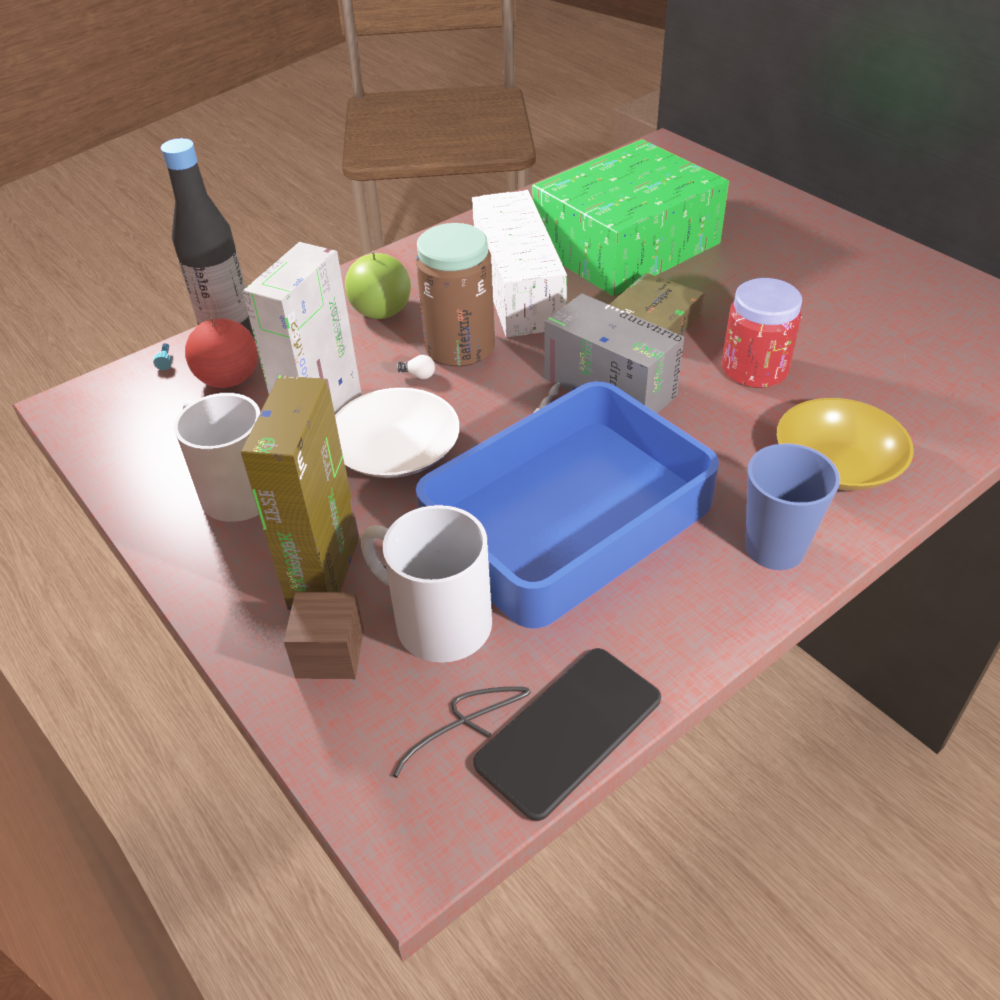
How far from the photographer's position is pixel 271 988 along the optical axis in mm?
1396

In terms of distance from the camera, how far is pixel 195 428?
2.934 feet

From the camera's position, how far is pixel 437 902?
2.123ft

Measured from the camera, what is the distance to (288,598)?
81.4 centimetres

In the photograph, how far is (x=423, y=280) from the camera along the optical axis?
38.98 inches

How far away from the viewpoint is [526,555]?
2.811 ft

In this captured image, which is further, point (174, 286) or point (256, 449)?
point (174, 286)

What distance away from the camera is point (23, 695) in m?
1.764

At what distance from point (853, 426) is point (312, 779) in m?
0.602

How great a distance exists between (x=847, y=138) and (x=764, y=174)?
0.143m

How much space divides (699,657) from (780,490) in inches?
6.75

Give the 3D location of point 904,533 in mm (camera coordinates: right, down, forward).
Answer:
(359, 30, 865)

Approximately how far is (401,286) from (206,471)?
346 millimetres

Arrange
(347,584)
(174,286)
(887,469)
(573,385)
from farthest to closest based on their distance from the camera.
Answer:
(174,286) > (573,385) > (887,469) > (347,584)

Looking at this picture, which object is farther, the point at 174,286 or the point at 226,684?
the point at 174,286

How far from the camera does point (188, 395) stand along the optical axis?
3.399 feet

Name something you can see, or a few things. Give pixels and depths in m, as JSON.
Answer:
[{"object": "cup", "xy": [779, 520], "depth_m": 0.788}, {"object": "mug", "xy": [437, 605], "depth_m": 0.732}]

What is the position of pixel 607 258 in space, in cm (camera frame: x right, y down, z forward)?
(12.3, -27.6, 111.5)
